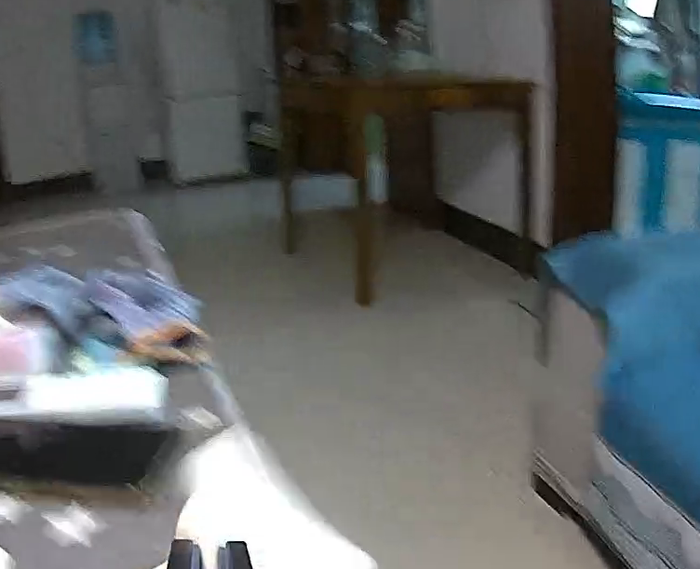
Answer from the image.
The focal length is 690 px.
point column 658, row 451 compared to point column 360, row 508, nearer ... point column 658, row 451
nearest pick (point column 379, row 293, point column 677, row 237) ... point column 677, row 237
distance from camera to point column 558, row 64 (m) ... 2.30
point column 558, row 64–point column 677, row 237 distance (m) ... 1.24
point column 432, row 104 observed depth (m) ... 2.32
measured distance point column 658, row 451 to point column 360, row 508 (m) ... 0.64
viewer distance to point column 623, row 277 (m) ... 1.14
